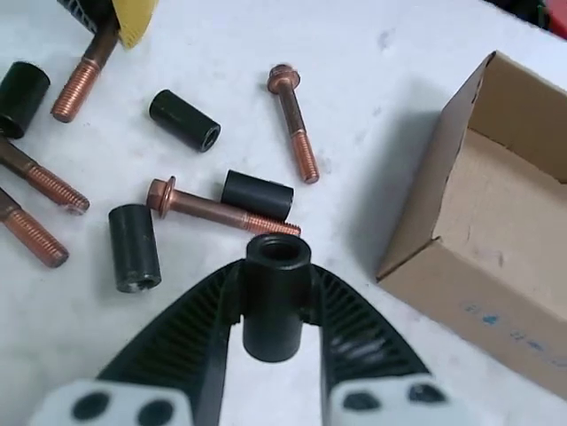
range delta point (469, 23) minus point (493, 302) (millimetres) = 181
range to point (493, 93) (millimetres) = 242
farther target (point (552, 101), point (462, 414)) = point (552, 101)
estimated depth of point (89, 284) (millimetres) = 162
